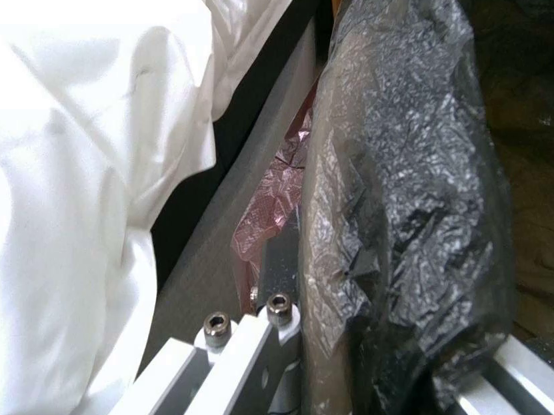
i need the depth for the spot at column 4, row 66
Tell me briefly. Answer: I'd estimate 21.6 centimetres.
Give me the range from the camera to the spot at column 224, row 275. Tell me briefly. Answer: It's about 53.7 centimetres away.
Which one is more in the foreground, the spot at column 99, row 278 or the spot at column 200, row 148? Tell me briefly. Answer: The spot at column 99, row 278 is closer to the camera.
